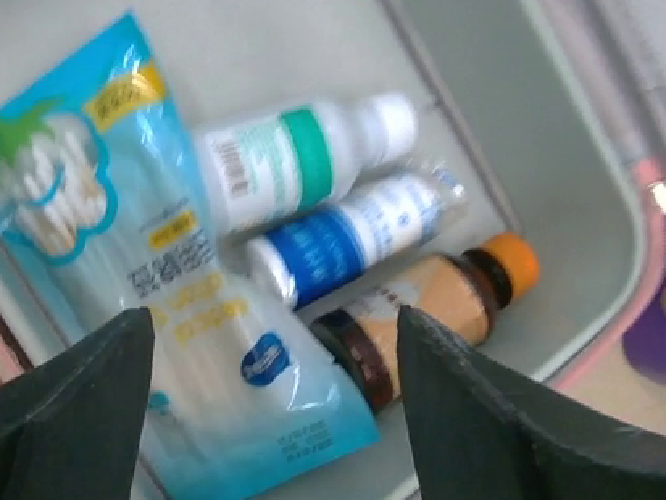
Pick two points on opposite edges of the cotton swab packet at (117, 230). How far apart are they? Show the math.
Physical span ≈ 17.0 cm
Edges: (31, 87), (272, 486)
Apparent span = √((272 − 31)² + (486 − 87)²) = 466 px
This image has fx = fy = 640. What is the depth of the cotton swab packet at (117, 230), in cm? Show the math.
Depth = focal length × physical span ÷ apparent span = 640 × 17.0 ÷ 466 = 23.3 cm
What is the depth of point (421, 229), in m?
0.27
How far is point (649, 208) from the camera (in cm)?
24.8
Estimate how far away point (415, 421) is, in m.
0.12
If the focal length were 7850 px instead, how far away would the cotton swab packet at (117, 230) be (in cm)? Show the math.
Depth = focal length × physical span ÷ apparent span = 7850 × 17.0 ÷ 466 = 286.4 cm
